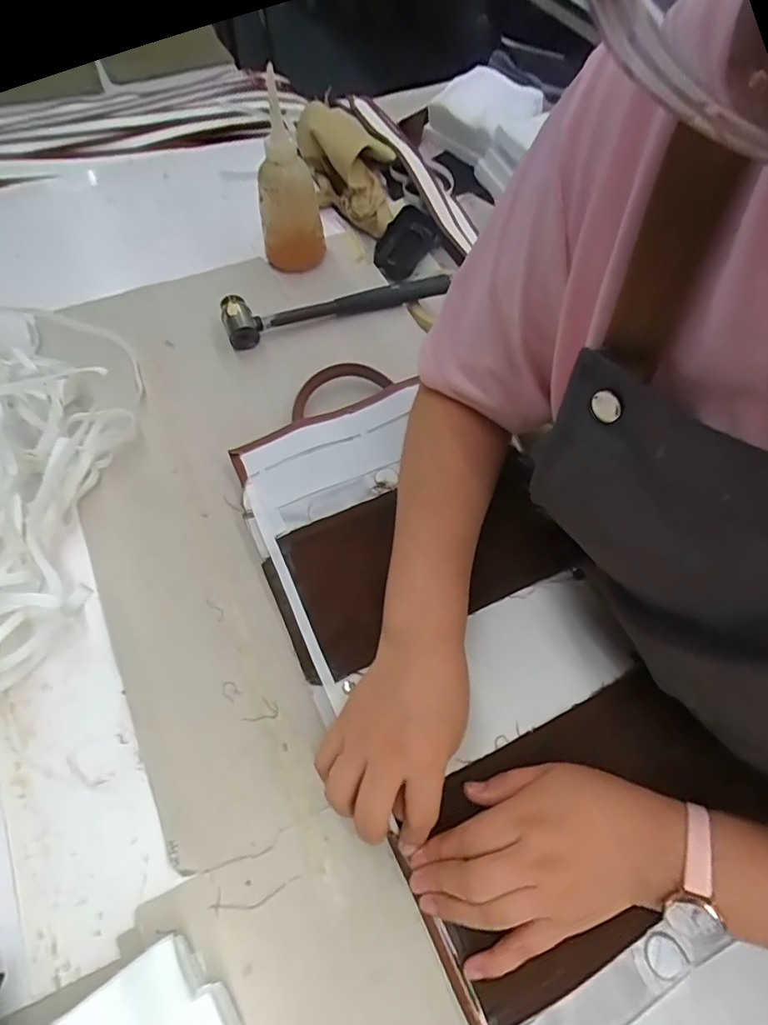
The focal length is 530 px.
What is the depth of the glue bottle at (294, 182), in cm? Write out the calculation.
Edges: (270, 63), (297, 274)
Real size across the line of sight ≈ 21.2 cm
Size in pixels = sqrt((297 - 270)^2 + (274 - 63)^2) = 213 px
Distance from the camera = focal length * real size / size in pixels = 530 * 21.2 / 213 = 52.8 cm
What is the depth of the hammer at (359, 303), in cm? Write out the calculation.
Edges: (220, 317), (443, 294)
Real size across the line of sight ≈ 23.5 cm
Size in pixels = sqrt((443 - 220)^2 + (317 - 294)^2) = 224 px
Distance from the camera = focal length * real size / size in pixels = 530 * 23.5 / 224 = 55.6 cm
